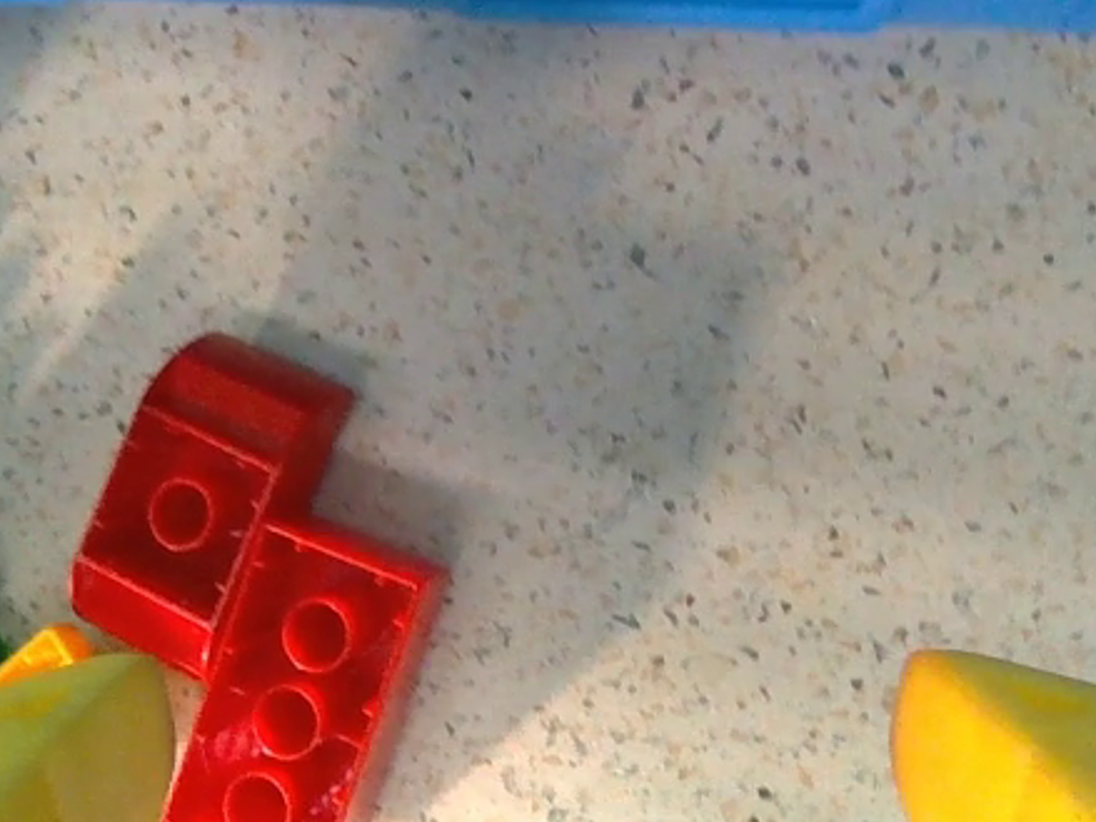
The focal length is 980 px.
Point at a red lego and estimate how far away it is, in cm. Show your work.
Position in the image: (293, 743)
Edge pixels: (208, 694), (391, 752)
Apparent size = √((391 - 208)² + (752 - 694)²) = 192 px
Actual size ≈ 3.4 cm
Depth = focal length · actual size / apparent size = 980 · 3.4 / 192 = 17.4 cm
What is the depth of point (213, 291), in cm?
20.5
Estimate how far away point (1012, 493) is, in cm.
17.0
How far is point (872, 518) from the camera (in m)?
0.175
